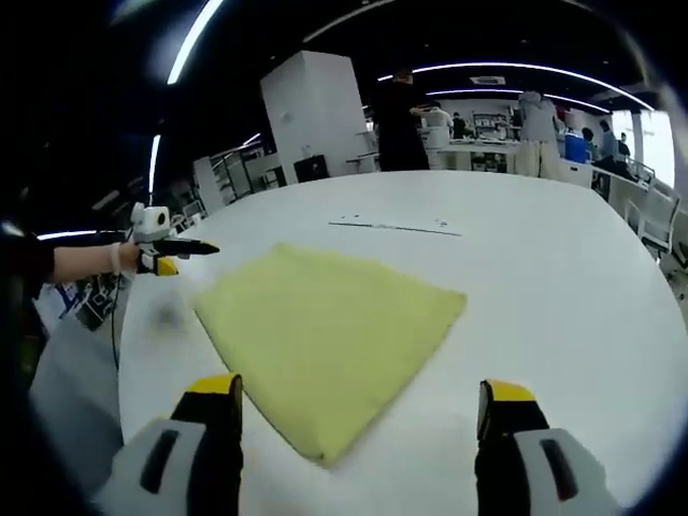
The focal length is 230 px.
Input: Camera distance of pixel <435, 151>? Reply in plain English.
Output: The depth is 188.5 cm.
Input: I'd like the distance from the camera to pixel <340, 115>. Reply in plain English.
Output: Somewhere near 240.7 cm.
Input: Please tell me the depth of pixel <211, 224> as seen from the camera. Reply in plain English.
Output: I'd say 102.3 cm.
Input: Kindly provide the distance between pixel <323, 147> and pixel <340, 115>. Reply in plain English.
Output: Around 57.0 cm.
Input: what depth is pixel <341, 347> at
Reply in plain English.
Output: Maybe 19.3 cm.
